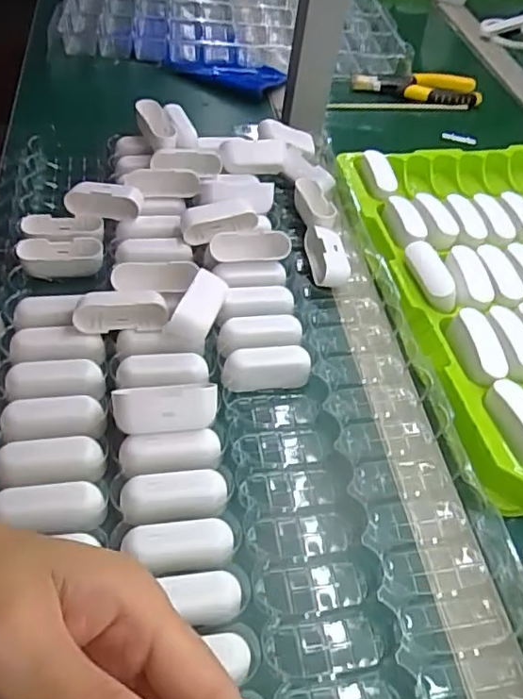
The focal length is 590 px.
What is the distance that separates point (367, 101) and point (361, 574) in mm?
600

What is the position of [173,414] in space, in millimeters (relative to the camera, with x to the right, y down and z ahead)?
(-55, 41, 369)

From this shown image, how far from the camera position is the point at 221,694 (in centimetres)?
17.7

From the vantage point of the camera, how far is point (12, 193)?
522 mm

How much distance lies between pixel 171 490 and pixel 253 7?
0.78 metres

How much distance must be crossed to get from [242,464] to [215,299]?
125 millimetres

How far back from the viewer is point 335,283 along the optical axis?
1.643 ft

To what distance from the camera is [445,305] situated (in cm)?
47.8

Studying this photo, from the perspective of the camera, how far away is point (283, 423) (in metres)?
0.42

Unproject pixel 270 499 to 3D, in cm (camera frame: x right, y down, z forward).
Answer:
(0.6, 9.6, 38.1)

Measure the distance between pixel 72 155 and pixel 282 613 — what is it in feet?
1.57

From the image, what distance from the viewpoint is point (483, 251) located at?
1.714ft

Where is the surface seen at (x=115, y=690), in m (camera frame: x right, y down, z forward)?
(-0.039, 0.091, 0.159)

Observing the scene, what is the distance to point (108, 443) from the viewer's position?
37.8cm

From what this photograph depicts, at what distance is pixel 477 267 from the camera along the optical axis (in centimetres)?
51.1

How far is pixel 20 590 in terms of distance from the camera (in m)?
0.17

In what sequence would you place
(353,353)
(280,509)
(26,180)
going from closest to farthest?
1. (280,509)
2. (353,353)
3. (26,180)

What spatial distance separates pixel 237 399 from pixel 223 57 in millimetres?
513

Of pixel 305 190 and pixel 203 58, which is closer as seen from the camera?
pixel 305 190

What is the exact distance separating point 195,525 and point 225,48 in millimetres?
626

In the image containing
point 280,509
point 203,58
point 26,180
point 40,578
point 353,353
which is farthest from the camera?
point 203,58

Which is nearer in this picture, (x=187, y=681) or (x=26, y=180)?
(x=187, y=681)
